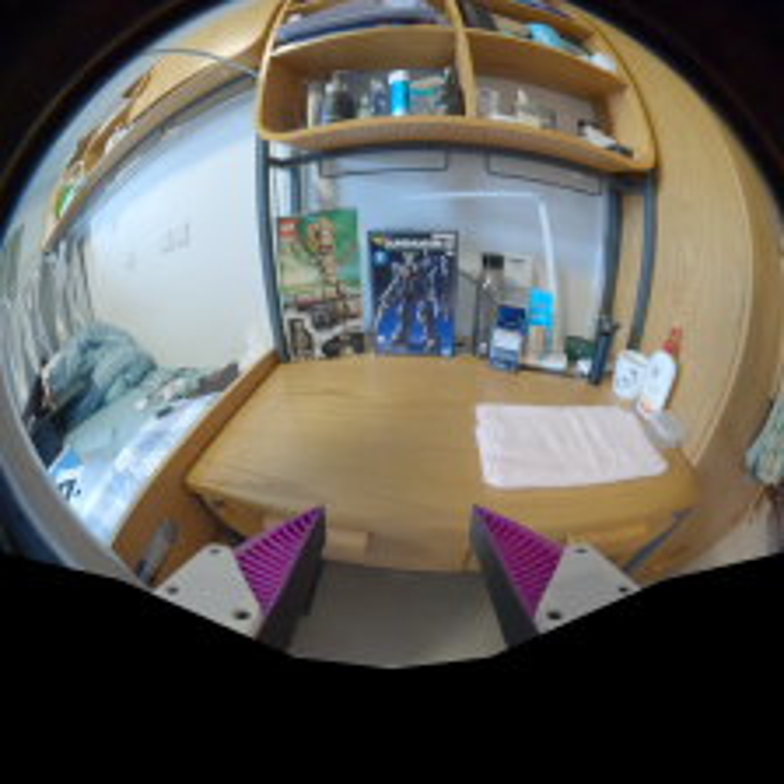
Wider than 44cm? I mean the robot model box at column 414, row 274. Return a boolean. False
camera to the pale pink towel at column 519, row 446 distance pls About 45.7cm
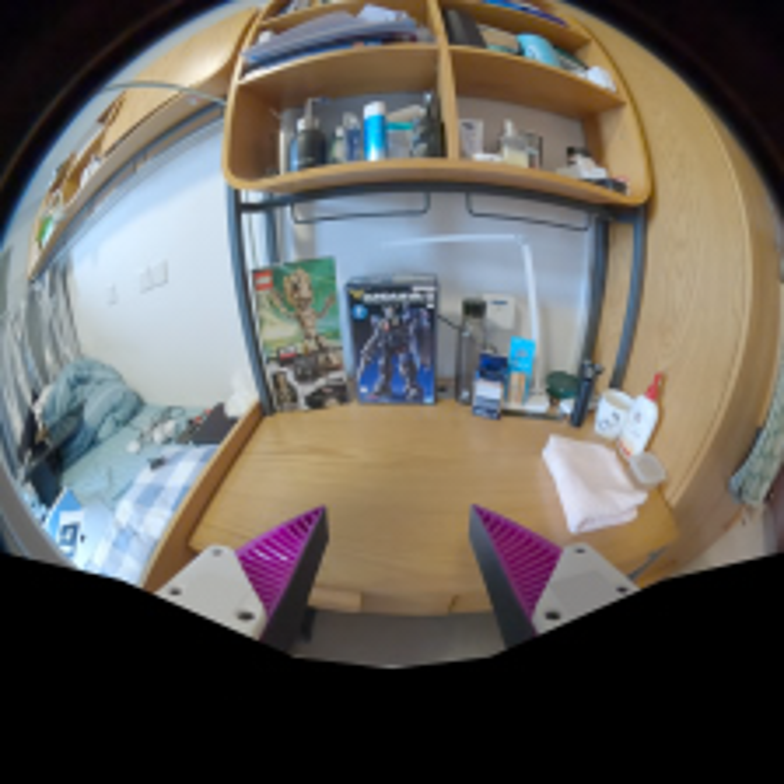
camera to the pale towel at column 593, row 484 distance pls About 42.7cm
